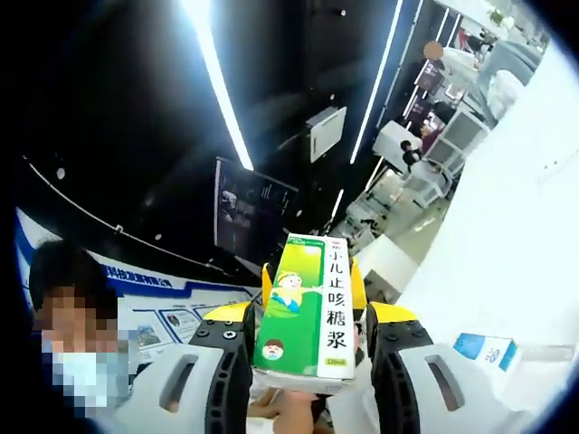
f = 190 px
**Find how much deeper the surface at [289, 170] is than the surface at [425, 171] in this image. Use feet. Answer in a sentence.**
That's about 4.5 ft.

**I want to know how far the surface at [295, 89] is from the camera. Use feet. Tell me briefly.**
Approximately 7.6 ft.

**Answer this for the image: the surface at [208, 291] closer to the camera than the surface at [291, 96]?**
nope

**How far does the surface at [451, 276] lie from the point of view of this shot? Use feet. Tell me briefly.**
About 1.1 ft.

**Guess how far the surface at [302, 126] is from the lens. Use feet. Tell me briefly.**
Around 9.9 ft.

